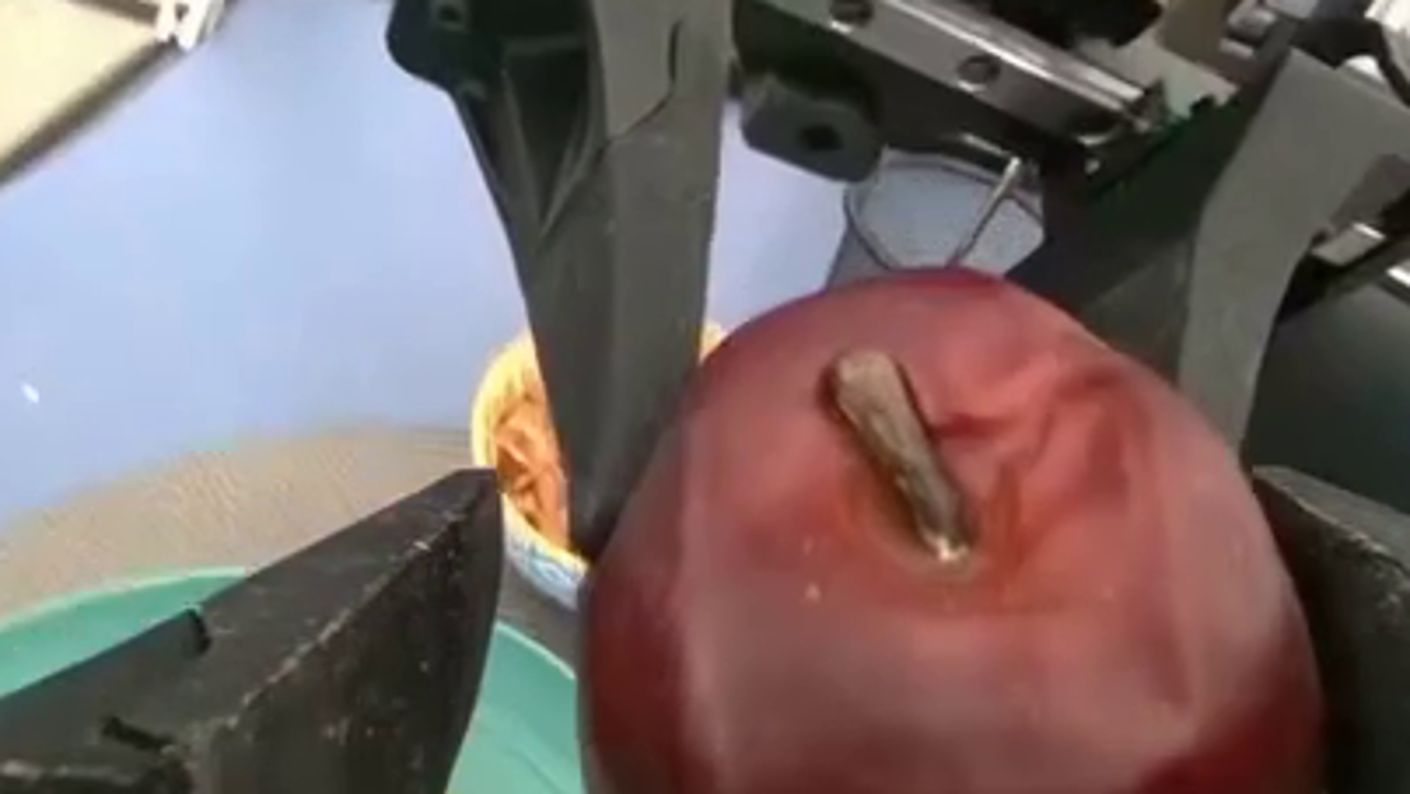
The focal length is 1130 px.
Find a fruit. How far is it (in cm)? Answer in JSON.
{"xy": [953, 701], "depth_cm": 7.6}
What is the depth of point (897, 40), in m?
0.157
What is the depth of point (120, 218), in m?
0.459
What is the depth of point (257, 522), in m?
0.372
